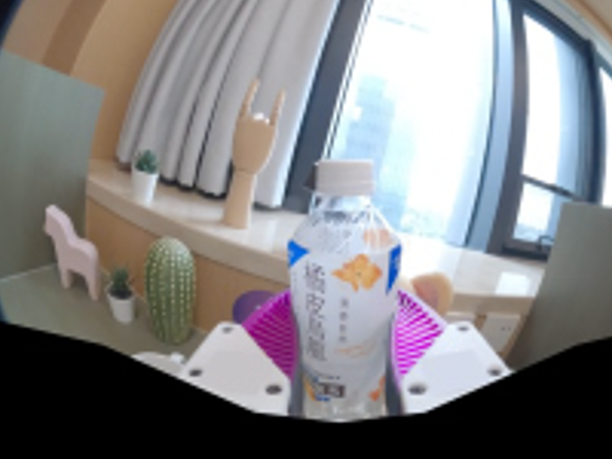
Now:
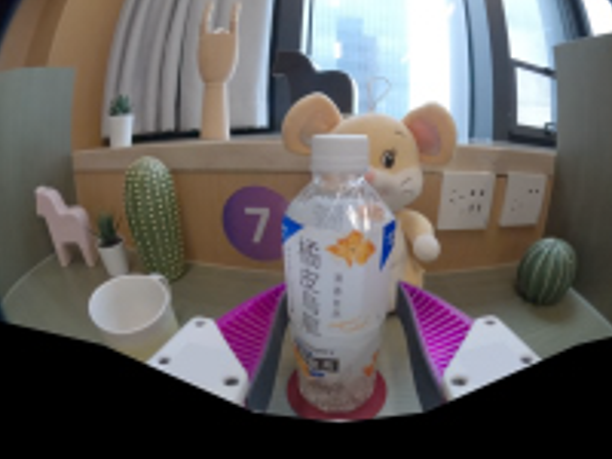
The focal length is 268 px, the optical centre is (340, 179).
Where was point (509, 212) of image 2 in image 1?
hidden
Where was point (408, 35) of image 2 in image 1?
[431, 135]
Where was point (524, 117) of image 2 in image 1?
[521, 231]
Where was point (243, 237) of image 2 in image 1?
hidden
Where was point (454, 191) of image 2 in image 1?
hidden
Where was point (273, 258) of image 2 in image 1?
hidden
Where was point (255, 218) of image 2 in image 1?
hidden
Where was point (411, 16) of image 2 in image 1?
[438, 117]
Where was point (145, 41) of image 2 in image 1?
[180, 80]
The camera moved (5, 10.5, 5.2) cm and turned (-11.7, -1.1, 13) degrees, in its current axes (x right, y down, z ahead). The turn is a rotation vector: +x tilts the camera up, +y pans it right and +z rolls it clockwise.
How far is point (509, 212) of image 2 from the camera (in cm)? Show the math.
Same point in image 1: hidden, so can't triangulate
Depth ≈ 36.9 cm
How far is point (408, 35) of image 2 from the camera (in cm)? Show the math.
Same point in image 1: (431, 135)
Lens distortion: too large to triangulate
Depth ≈ 93.2 cm
